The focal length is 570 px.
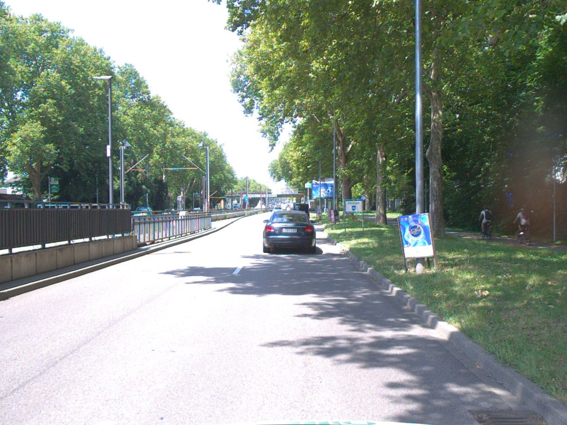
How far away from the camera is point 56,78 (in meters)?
60.1

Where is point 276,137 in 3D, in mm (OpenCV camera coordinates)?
(-661, -6608, 52703)

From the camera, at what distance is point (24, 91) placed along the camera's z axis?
6190 centimetres

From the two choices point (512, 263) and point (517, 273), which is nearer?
point (517, 273)

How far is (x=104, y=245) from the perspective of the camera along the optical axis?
1558 centimetres

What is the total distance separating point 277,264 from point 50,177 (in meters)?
60.8

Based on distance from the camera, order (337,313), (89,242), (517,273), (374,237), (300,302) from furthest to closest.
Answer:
(374,237)
(89,242)
(517,273)
(300,302)
(337,313)

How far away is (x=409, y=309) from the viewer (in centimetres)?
853

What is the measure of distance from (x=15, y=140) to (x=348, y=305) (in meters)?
58.6

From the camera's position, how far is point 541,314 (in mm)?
6670

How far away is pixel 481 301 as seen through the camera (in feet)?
25.2

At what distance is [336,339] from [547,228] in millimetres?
31525

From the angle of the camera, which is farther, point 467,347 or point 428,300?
point 428,300

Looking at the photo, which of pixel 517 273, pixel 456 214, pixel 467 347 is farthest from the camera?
pixel 456 214

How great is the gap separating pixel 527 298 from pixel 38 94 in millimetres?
61405

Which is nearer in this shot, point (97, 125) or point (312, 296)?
point (312, 296)

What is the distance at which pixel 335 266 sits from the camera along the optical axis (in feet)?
48.3

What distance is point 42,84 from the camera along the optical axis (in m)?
61.4

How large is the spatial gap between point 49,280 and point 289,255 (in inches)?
334

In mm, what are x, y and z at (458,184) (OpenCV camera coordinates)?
(14258, -2156, 46318)

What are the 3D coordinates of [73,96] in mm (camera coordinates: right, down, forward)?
(-25236, -13261, 69546)

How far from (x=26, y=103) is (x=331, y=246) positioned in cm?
5645

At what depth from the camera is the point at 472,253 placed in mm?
14771
